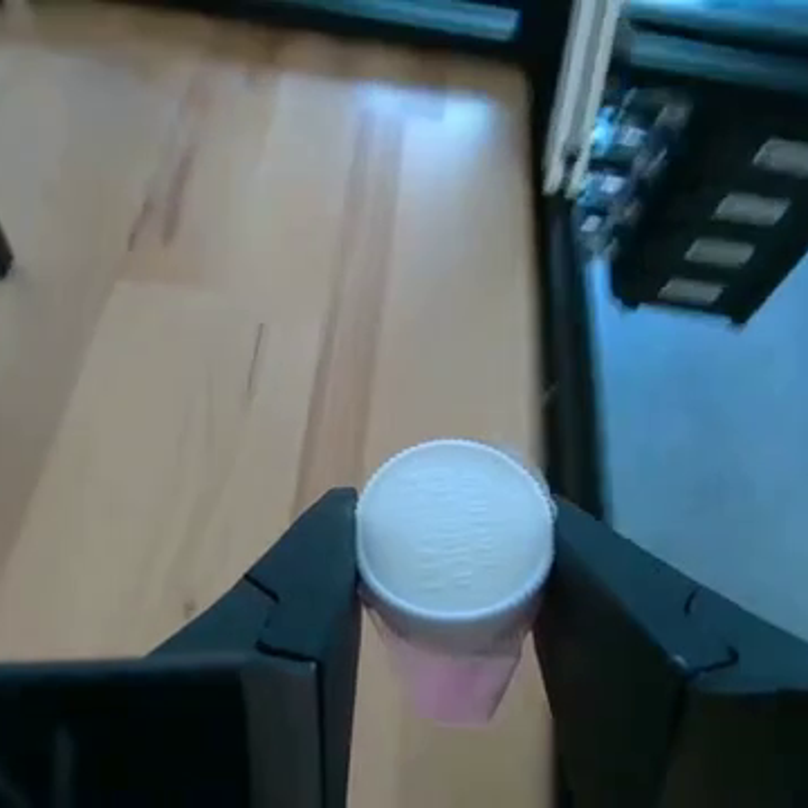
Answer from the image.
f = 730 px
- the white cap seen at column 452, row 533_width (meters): 0.024
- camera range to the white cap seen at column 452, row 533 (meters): 0.094
